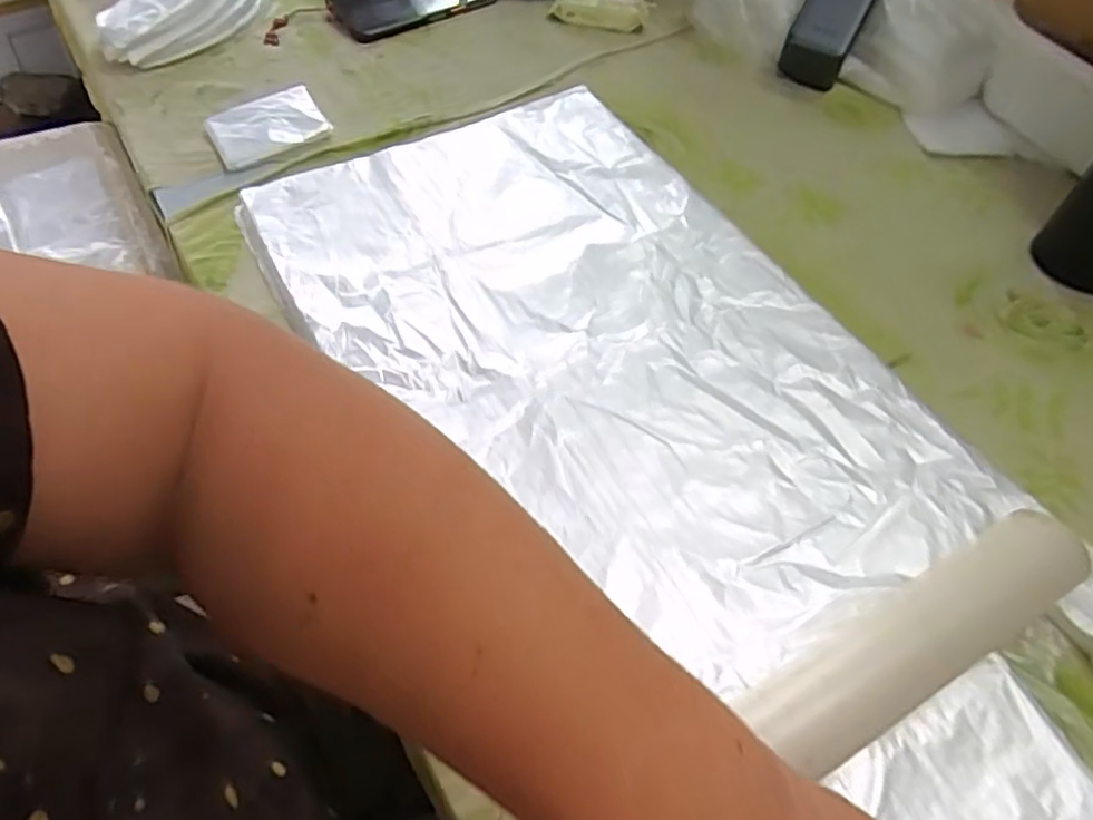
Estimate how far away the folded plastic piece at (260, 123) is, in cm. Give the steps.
Edge pixels: (213, 149), (317, 105)
True span ≈ 8.9 cm
Apparent span = sqrt((317 - 213)^2 + (149 - 105)^2) = 113 px
Focal length ≈ 740 px
Depth = focal length * true span / apparent span = 740 * 8.9 / 113 = 58.3 cm
